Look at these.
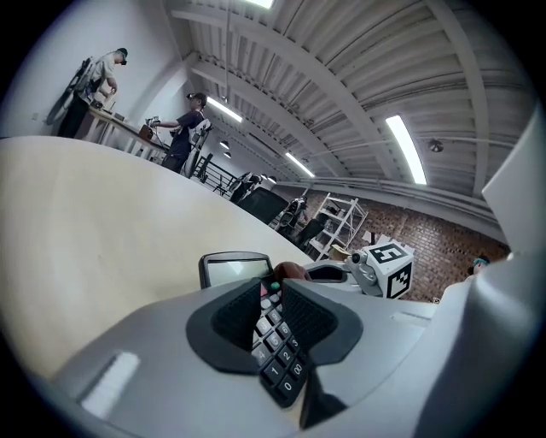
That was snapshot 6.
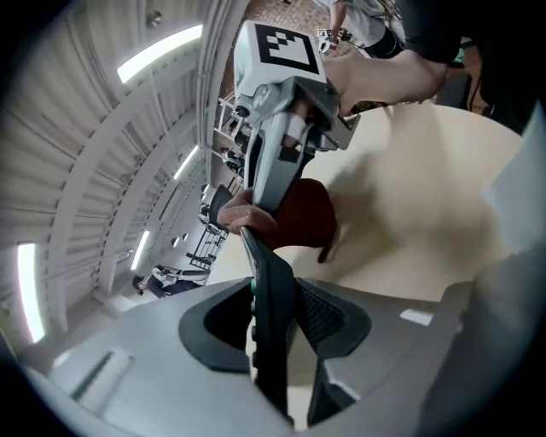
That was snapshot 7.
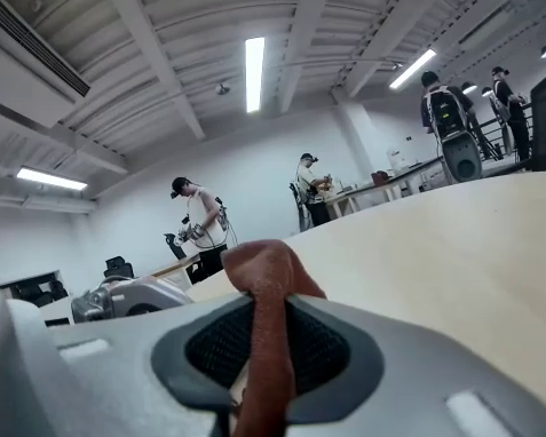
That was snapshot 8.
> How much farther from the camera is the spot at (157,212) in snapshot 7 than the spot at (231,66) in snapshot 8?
1.74 m
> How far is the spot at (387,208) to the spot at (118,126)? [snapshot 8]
3.54 m
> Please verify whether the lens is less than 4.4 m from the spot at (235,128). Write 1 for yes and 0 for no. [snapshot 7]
1
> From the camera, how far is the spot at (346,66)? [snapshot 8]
2.55 m
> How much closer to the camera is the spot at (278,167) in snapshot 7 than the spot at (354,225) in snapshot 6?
2.71 m
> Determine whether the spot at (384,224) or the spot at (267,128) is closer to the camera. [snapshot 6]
the spot at (384,224)
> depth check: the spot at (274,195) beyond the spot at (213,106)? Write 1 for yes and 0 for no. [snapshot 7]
0
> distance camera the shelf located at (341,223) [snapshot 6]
2.51 m
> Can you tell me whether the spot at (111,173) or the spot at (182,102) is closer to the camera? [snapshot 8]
the spot at (182,102)
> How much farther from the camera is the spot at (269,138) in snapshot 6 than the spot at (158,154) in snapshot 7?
2.09 m
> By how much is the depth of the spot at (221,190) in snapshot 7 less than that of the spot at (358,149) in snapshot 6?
1.27 m
